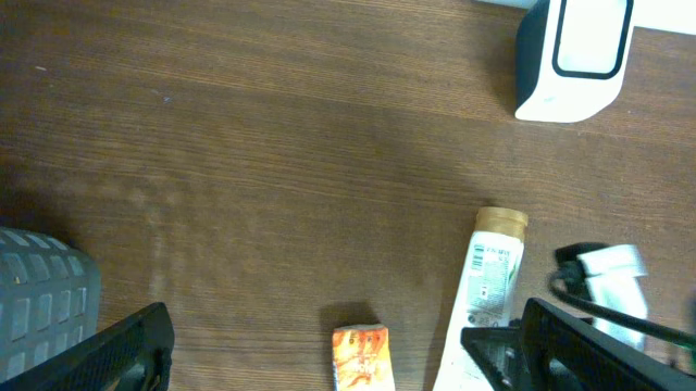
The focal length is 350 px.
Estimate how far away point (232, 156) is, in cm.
36.8
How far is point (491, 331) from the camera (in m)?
0.28
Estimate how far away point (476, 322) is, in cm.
34.2
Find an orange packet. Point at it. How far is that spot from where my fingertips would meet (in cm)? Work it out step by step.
Where the fingertips would meet: at (345, 321), depth ≈ 9.5 cm
Orange packet: at (363, 374), depth ≈ 32.6 cm
Forward = object depth − fingertip depth = 32.6 − 9.5 = 23.1 cm
Right of the fingertips ≈ 1.4 cm
Down from the fingertips ≈ 13.2 cm
Total distance = √(forward² + right² + down²) = √(23.1² + 1.4² + 13.2²) = 26.6 cm
